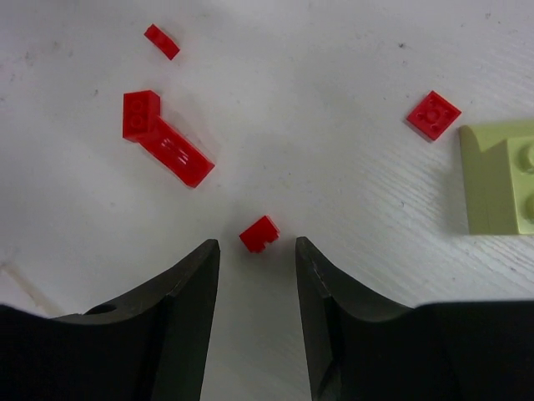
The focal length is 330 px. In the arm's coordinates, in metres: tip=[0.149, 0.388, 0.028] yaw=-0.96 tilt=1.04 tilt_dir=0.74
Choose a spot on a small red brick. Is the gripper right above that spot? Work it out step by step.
Small red brick: at (259, 235)
Where the gripper would land: (259, 245)
Error right in the image ~ 0.000 m
Error up in the image ~ 0.005 m
Image right, in the arm's axes = (cos(yaw), sin(yaw)) = (cos(-0.96), sin(-0.96)) = (0.574, -0.819)
Image up, in the arm's axes = (-sin(yaw), cos(yaw)) = (0.819, 0.574)
Move = error right * image right + error up * image up = 0.000 * (0.574, -0.819) + 0.005 * (0.819, 0.574) = (0.004, 0.003) m
New position = tip + move = (0.149, 0.388) + (0.004, 0.003) = (0.153, 0.391) m
Length of the move = sqrt(0.004**2 + 0.003**2) = 0.005 m
Lined up (within 0.02 m)? 0.005 < 0.02, so yes
